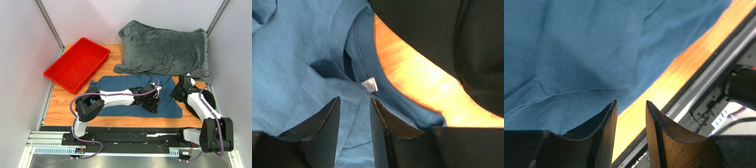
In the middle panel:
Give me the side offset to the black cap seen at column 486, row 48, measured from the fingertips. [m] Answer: With respect to the gripper tips, the lateral displacement of the black cap seen at column 486, row 48 is 0.088 metres right.
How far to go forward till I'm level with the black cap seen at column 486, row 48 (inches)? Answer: The forward distance from the fingertips along the tool axis to the black cap seen at column 486, row 48 is 0.2 inches.
